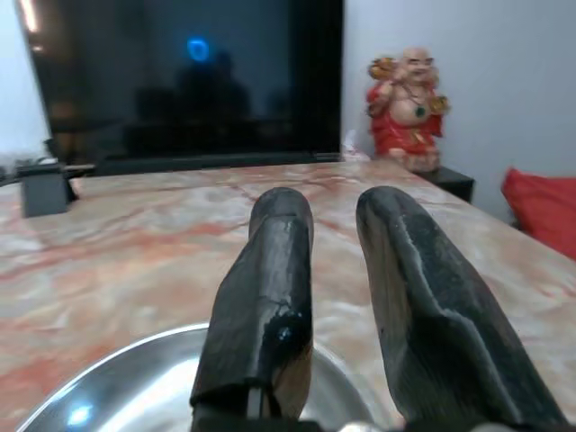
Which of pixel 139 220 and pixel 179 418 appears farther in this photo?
pixel 139 220

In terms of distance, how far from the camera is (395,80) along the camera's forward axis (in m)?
1.350

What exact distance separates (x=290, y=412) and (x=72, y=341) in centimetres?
28.2

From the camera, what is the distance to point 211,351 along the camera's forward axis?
66mm

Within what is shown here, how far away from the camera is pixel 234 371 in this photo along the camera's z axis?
0.062m

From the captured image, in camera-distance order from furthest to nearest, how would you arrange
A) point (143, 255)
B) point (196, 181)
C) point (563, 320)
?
point (196, 181) → point (143, 255) → point (563, 320)

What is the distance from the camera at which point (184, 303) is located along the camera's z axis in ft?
1.081

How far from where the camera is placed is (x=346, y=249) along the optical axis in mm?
427

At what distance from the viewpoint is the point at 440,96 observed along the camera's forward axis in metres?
1.395

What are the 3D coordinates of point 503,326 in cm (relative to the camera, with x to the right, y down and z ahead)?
(4.1, 2.1, 6.8)

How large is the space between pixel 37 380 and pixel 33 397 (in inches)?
0.70

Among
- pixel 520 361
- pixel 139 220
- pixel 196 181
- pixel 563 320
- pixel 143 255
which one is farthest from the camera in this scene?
pixel 196 181

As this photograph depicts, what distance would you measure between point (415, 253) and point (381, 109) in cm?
139.7

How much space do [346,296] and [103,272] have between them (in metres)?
0.260

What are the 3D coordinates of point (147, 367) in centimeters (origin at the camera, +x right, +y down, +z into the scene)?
(-8.7, 9.6, 22.4)

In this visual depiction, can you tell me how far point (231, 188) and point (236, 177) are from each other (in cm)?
9.3

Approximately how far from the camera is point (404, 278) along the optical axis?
2.66 inches

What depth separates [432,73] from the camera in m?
1.371

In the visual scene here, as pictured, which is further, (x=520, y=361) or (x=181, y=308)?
(x=181, y=308)

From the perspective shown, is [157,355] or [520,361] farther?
[157,355]

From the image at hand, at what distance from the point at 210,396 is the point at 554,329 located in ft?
1.069

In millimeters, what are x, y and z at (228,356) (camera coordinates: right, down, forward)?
(-11, 25, 64)

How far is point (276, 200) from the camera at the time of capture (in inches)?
3.45
